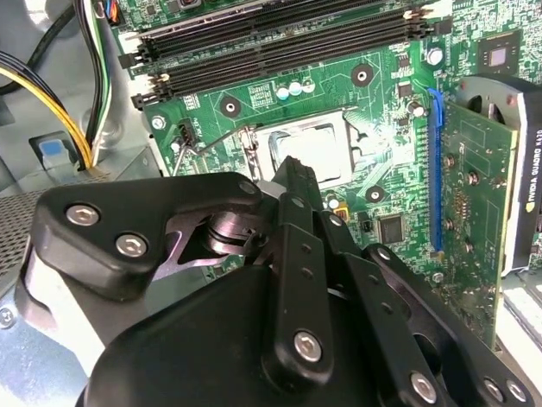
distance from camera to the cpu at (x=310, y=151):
202 mm.
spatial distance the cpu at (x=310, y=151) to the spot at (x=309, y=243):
114 mm.
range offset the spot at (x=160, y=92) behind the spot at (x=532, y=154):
45 mm.
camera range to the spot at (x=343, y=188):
220 mm.
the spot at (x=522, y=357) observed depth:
199 mm.
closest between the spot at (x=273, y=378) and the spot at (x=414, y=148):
The spot at (x=273, y=378).
